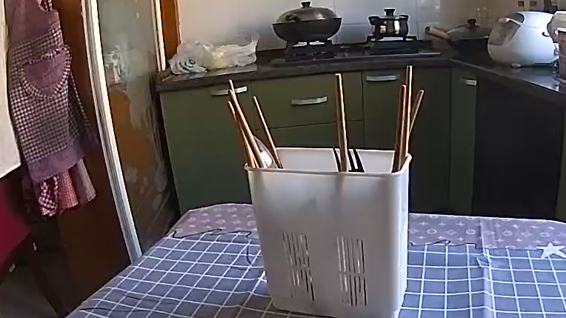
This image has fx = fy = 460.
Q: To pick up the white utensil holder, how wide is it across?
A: Around 14.0 centimeters
